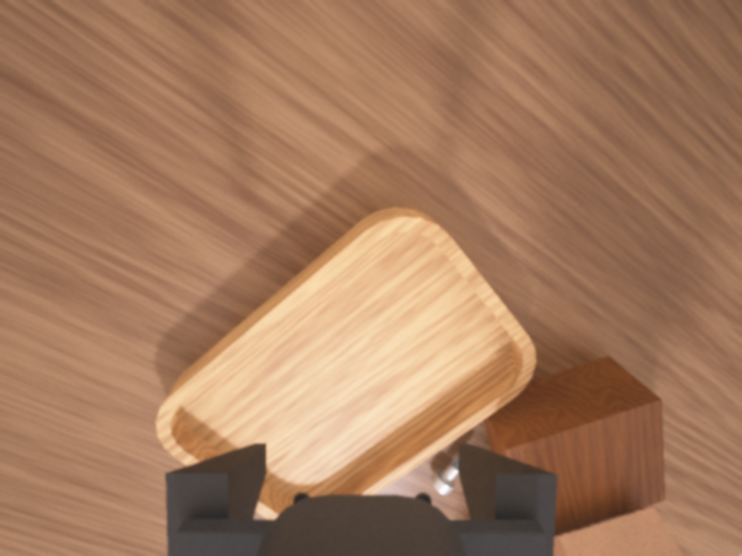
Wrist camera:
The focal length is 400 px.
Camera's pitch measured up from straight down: 22°
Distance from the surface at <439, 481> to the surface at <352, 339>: 12.2 cm
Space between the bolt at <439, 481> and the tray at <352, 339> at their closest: 2.6 cm
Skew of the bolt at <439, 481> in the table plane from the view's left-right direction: 57°
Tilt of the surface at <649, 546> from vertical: 33°
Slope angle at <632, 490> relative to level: 0°
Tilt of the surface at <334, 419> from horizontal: 0°
